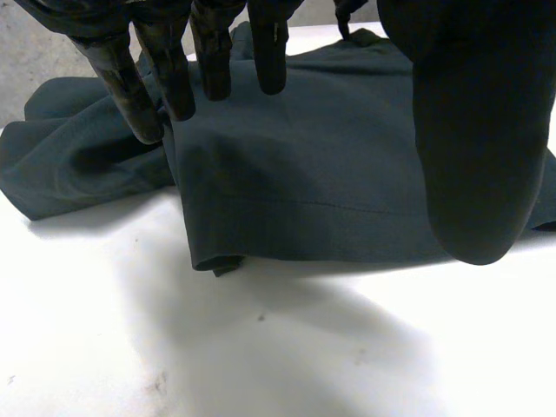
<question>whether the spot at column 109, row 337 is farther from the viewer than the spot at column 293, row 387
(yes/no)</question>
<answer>Yes.</answer>
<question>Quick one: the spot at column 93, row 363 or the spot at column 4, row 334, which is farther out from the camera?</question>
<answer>The spot at column 4, row 334.</answer>
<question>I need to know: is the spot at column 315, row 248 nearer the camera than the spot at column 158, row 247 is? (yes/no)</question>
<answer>Yes.</answer>
